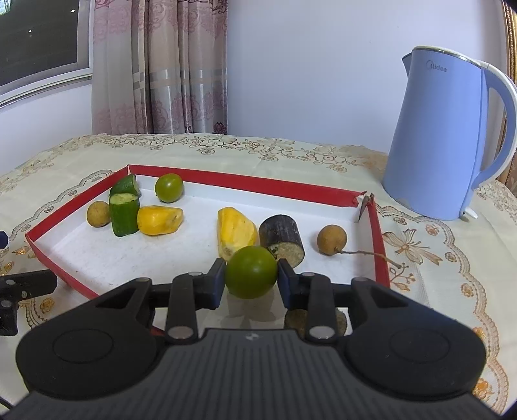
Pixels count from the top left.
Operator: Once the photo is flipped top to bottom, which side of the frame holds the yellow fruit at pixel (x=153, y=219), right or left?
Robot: left
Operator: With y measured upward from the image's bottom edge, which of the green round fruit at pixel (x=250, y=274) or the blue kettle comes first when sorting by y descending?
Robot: the blue kettle
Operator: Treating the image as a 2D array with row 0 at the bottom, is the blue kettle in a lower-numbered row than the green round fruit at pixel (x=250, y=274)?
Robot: no
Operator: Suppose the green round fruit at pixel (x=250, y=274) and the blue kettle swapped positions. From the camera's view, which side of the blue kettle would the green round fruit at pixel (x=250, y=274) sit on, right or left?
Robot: right
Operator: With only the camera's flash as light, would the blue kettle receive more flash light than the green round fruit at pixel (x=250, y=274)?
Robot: no
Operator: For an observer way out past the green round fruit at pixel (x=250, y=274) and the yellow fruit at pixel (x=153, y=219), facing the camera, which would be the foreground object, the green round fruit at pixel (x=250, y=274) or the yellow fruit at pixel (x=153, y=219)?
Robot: the yellow fruit
